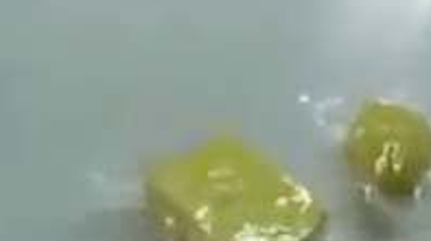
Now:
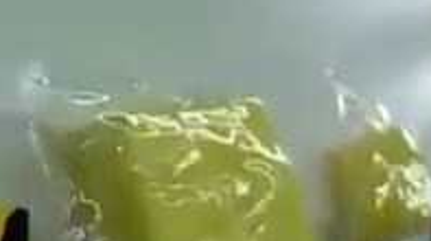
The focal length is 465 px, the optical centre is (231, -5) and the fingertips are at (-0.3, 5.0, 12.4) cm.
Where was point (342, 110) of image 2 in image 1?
[320, 122]
